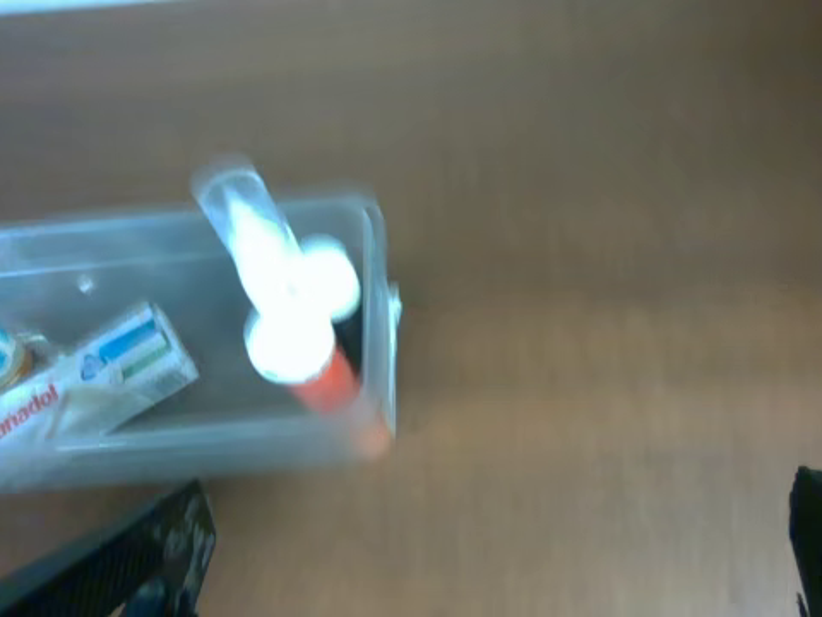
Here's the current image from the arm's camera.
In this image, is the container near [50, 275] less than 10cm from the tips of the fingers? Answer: nope
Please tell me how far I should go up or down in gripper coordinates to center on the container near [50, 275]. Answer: 5.4cm down
